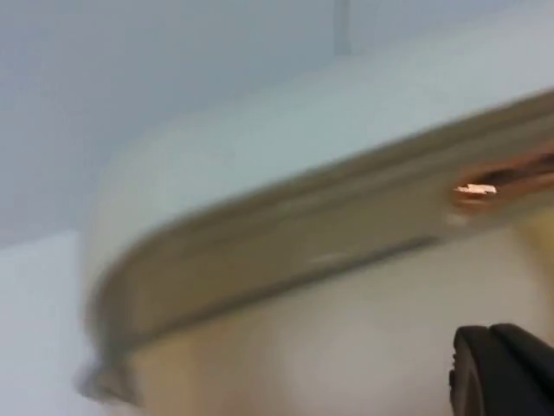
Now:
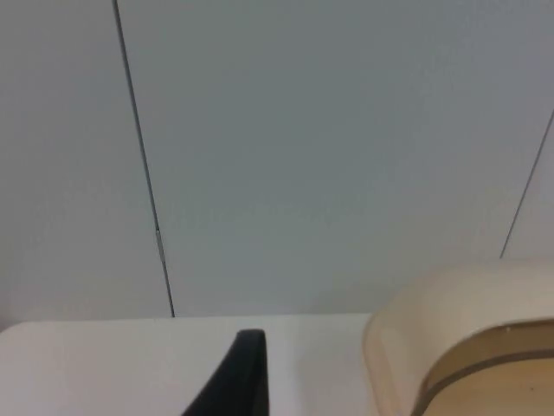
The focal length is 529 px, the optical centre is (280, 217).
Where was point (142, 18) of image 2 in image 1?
out of view
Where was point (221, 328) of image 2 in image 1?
out of view
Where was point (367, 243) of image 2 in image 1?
[118, 89]
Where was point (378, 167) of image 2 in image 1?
out of view
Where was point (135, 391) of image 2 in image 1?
out of view
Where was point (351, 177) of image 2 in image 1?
out of view
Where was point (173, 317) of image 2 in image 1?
out of view
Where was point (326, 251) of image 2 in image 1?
[64, 115]
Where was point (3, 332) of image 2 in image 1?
out of view
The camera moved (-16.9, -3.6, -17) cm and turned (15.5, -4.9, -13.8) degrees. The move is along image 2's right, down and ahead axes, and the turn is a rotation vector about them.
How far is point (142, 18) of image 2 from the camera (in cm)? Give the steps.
Same point in image 1: out of view, so can't triangulate
Depth by eye: about 41.1 cm
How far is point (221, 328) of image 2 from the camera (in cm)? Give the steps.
Same point in image 1: out of view, so can't triangulate
Depth by eye: about 65.3 cm
